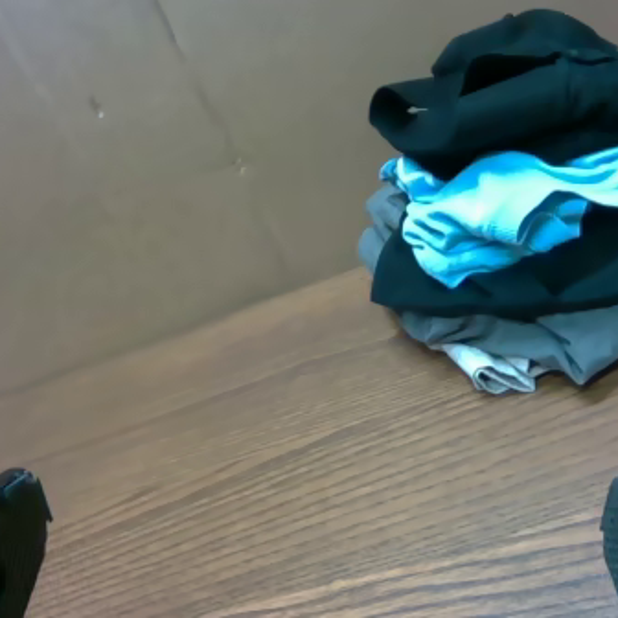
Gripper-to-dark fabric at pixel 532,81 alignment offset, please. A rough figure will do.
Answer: Right: 126 millimetres, then up: 33 millimetres
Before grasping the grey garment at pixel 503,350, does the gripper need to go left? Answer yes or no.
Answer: No
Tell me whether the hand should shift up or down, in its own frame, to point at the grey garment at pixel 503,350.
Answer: Down
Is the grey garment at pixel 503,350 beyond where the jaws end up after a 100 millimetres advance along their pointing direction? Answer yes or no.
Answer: Yes
